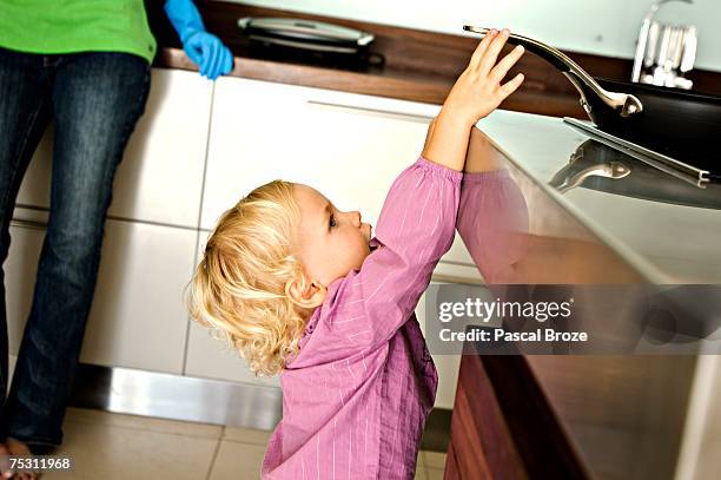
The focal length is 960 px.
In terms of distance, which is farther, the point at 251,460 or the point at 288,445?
the point at 251,460

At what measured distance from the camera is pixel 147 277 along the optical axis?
236 centimetres

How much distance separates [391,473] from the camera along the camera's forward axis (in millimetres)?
1138

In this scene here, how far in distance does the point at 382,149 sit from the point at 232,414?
2.54 feet

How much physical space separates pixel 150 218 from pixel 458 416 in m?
1.47

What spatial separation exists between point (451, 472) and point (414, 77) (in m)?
1.54

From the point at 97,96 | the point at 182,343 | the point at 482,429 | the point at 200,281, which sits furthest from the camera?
the point at 182,343

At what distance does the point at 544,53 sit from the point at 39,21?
4.68ft

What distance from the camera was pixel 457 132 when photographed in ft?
3.31

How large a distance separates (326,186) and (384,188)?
14 centimetres

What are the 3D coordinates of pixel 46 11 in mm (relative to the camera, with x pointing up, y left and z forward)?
(481, 661, 2023)

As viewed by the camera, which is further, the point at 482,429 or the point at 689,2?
the point at 689,2

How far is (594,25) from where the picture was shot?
8.98ft

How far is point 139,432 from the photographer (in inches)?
91.9

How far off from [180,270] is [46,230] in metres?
0.33

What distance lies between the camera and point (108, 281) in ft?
7.76

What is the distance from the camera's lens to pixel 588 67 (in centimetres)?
272

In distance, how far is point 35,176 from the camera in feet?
7.50

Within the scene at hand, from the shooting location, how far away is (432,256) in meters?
1.06

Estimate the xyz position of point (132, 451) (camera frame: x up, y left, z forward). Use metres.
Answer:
(-0.49, 0.53, 2.22)

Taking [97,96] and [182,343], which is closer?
[97,96]

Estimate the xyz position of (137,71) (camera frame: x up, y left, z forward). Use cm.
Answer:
(36, 48, 206)

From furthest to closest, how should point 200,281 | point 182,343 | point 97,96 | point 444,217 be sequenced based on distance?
point 182,343, point 97,96, point 200,281, point 444,217
